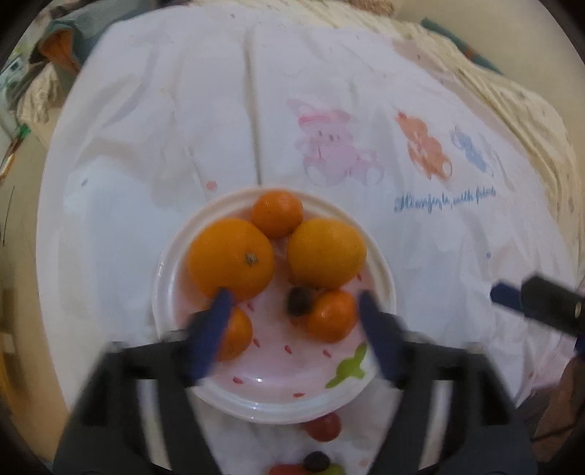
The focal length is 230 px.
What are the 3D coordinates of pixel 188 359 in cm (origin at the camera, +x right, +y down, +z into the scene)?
(-3.9, 4.7, 6.8)

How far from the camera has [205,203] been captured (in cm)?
19.4

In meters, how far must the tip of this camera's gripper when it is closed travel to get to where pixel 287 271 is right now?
0.065

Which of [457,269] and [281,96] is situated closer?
[457,269]

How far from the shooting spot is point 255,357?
6.32 inches

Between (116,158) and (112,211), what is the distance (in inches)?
2.49

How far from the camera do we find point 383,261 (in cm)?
19.5

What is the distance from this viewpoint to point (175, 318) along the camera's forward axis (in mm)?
143

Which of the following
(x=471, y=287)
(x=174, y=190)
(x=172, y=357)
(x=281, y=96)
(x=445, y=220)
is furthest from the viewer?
(x=281, y=96)

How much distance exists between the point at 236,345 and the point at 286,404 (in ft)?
0.206

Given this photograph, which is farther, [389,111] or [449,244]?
[389,111]

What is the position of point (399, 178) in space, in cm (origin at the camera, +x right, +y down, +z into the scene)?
(13.3, -7.1, 25.5)

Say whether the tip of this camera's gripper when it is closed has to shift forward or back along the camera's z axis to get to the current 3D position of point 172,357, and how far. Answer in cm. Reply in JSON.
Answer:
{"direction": "back", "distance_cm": 6.7}

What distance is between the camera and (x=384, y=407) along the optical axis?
0.151 meters

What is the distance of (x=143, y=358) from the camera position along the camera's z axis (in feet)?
0.197

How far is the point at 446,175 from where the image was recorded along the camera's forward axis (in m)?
0.285

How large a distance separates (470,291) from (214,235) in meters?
0.290

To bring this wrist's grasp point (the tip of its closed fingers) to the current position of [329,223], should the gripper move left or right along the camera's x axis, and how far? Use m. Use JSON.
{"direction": "right", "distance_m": 0.027}

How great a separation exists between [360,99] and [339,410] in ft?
1.341

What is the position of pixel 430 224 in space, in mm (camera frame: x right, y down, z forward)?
(165, -13, 238)

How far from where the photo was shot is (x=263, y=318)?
0.177 metres

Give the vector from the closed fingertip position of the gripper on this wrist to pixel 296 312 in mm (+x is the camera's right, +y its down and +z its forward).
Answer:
(2, 26, 36)

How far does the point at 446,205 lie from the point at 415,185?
5.9cm

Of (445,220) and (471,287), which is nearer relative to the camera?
(471,287)

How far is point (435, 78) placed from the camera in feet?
1.515

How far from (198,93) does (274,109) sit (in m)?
0.108

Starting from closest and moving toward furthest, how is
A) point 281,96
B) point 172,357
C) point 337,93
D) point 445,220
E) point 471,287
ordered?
1. point 172,357
2. point 471,287
3. point 445,220
4. point 281,96
5. point 337,93
